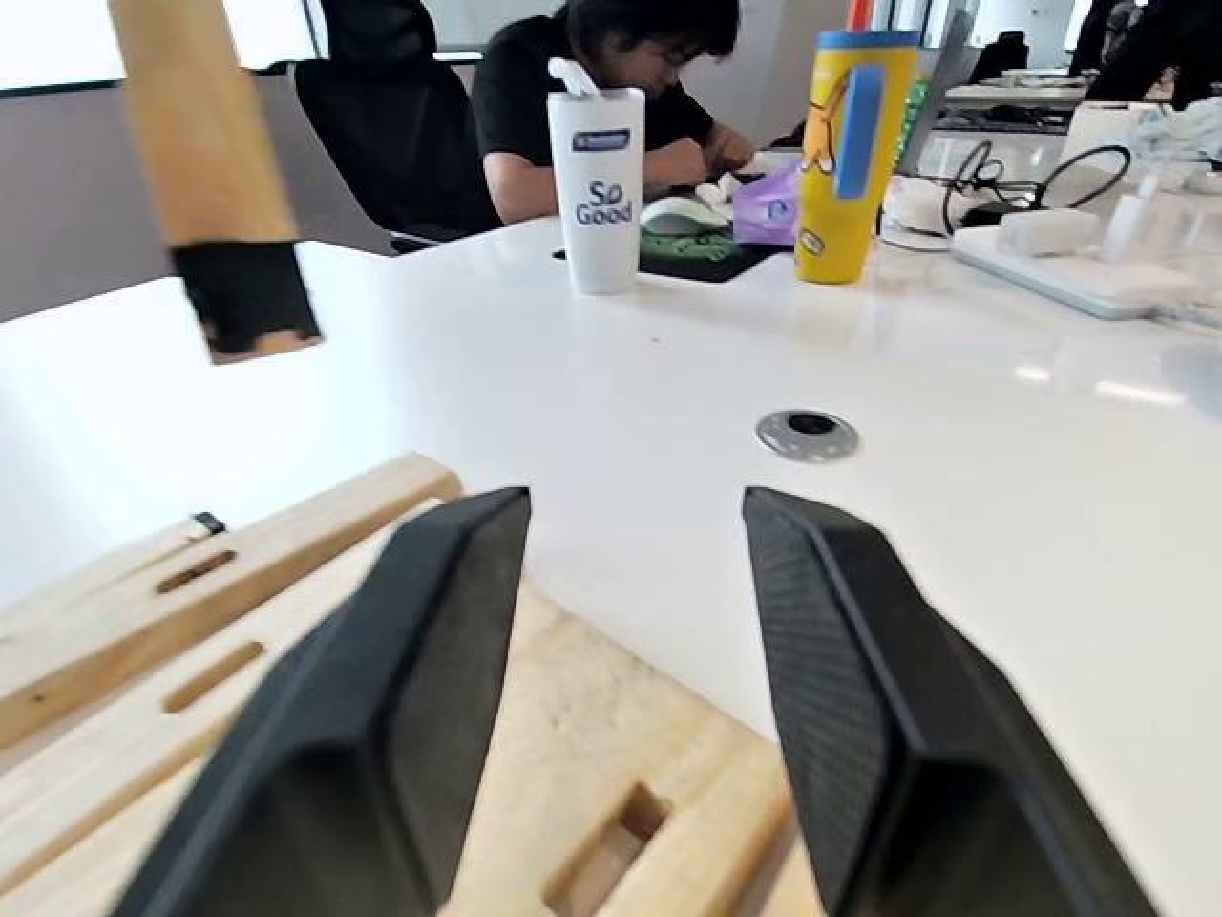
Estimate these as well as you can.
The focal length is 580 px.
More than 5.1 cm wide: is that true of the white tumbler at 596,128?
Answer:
Yes.
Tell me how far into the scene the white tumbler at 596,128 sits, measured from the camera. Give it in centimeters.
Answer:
49.8
